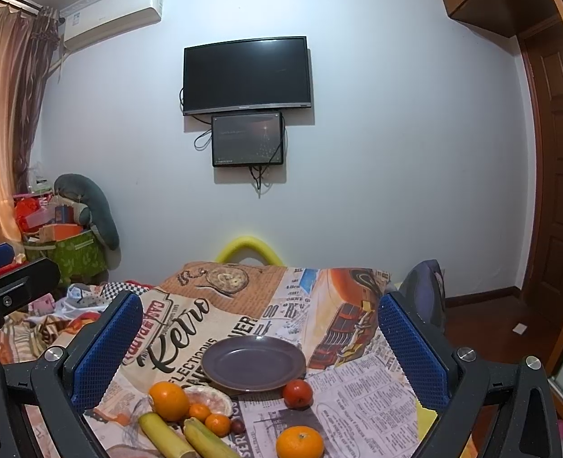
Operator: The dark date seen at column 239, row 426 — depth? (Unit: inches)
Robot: It's 13 in away.
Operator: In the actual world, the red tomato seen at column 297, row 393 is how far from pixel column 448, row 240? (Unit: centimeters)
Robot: Looks like 160 cm.
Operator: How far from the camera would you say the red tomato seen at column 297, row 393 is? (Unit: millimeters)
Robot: About 384 mm from the camera.
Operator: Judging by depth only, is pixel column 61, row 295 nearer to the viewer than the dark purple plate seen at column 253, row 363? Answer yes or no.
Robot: No
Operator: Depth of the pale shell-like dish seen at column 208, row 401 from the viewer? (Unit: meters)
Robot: Roughly 0.37 m.
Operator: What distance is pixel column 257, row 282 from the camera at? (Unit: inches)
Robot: Roughly 33 in.
